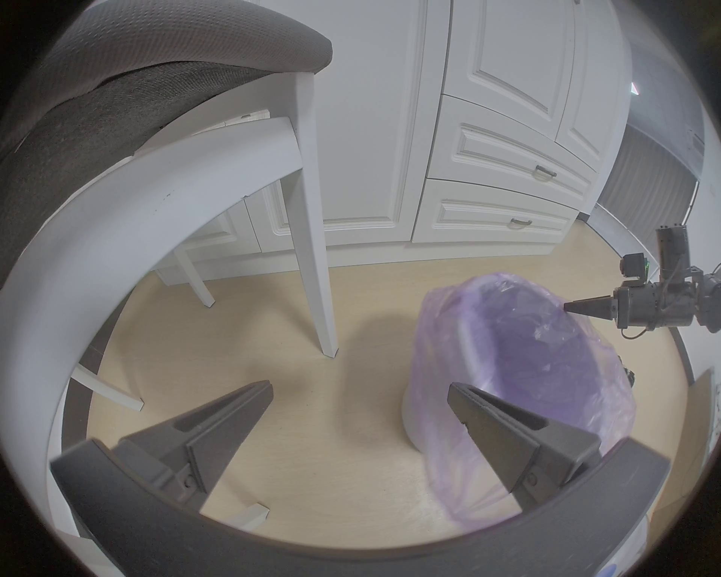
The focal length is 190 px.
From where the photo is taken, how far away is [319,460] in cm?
25.7

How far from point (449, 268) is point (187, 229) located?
641 millimetres

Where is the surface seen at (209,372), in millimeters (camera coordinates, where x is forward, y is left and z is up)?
(337, 325, -181)

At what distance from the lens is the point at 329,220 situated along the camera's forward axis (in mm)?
445

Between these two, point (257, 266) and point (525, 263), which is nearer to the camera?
point (257, 266)

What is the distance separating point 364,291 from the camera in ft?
1.68

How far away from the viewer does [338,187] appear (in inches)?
15.13

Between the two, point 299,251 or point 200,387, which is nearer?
point 299,251

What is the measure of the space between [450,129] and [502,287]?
13.58 inches

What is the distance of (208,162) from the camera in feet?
0.20

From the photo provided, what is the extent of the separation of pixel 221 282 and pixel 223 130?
57.2cm

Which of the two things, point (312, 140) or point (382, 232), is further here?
point (382, 232)

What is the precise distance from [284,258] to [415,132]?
43.8 cm

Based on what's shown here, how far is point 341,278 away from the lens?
542 mm

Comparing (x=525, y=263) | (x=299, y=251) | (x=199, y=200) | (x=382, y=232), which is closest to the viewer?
(x=199, y=200)

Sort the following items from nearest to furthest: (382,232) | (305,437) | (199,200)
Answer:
(199,200)
(305,437)
(382,232)

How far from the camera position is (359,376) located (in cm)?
36.3

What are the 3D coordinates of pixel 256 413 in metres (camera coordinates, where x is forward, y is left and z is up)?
(0.076, 0.049, -0.059)

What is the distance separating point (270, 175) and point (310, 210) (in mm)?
56

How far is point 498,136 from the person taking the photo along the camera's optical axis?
0.31 meters

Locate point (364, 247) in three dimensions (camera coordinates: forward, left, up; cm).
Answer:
(52.9, -1.1, 11.5)

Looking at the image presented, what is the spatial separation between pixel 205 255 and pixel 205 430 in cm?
55.0

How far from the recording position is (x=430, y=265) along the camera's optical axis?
594mm
